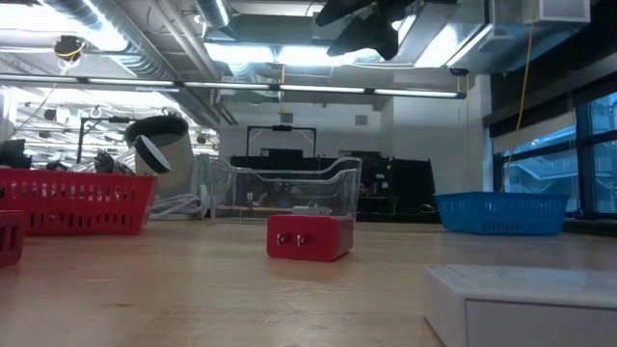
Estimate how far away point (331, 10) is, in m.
0.358
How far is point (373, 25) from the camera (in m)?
0.430
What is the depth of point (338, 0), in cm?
35.5
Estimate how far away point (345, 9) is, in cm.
35.1
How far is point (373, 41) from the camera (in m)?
0.422
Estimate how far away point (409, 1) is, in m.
0.381
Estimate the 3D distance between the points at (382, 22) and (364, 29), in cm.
2.4
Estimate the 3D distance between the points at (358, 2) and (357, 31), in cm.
8.7
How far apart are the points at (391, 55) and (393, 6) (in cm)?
7.3
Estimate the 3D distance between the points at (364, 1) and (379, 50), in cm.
9.8
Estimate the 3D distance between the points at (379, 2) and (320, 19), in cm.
8.7
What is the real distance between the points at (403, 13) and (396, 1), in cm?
2.2
